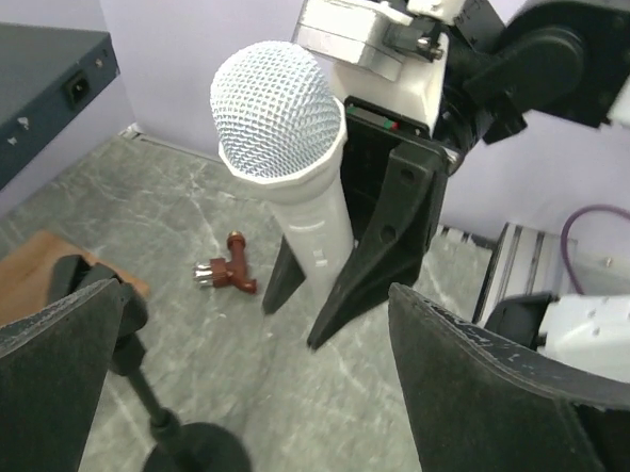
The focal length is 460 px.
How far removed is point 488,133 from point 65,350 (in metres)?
0.252

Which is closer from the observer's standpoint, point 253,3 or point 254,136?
point 254,136

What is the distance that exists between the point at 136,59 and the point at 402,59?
724mm

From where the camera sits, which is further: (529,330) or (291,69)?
(529,330)

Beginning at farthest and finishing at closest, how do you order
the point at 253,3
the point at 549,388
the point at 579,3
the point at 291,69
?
the point at 253,3 → the point at 579,3 → the point at 291,69 → the point at 549,388

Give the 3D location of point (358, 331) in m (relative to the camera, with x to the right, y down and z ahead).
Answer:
(0.051, 0.116, 0.565)

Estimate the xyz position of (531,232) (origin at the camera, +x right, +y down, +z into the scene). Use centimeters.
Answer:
(30.7, -0.4, 68.7)

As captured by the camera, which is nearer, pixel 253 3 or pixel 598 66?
pixel 598 66

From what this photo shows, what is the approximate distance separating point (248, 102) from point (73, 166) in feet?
2.525

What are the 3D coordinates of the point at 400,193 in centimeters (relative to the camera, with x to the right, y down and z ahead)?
(4.0, -2.0, 22.3)

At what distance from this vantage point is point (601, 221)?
63.8 cm

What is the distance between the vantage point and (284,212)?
0.196 metres

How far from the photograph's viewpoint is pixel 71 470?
0.108m

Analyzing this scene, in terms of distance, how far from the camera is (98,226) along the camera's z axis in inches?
26.96

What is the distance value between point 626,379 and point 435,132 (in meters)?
0.236

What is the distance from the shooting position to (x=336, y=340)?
1.825 ft

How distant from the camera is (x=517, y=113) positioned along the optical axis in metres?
0.256

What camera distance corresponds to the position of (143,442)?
0.463 m

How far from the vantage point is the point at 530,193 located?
65.5 cm

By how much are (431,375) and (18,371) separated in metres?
0.090

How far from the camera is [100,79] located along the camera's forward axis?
0.422 metres

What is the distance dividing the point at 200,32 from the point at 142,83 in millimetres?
197

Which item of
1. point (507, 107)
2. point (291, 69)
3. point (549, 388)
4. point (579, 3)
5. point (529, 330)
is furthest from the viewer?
point (529, 330)
